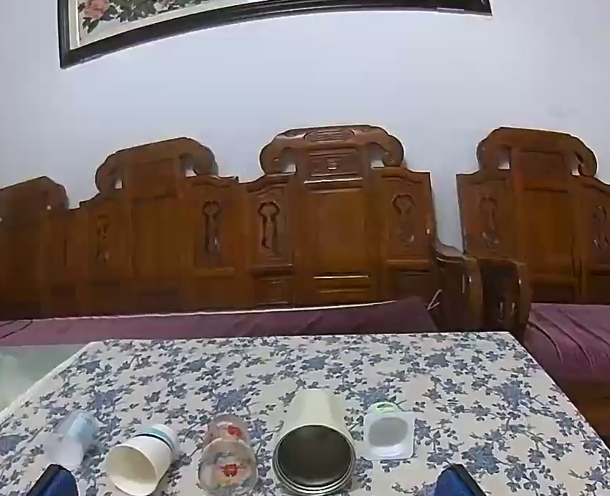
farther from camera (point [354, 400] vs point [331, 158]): Point [331, 158].
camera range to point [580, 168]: 150 centimeters.
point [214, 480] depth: 46 centimeters.
